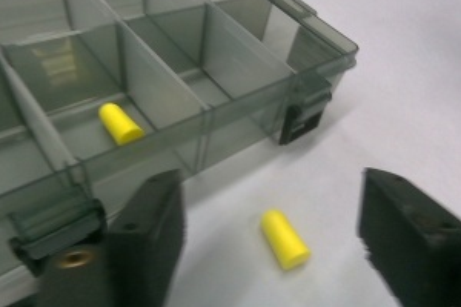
Give a pixel on a small yellow plug, and its distance along the optical axis in meters. If it isn't there, say 'skip'. Answer: (285,238), 0.132 metres
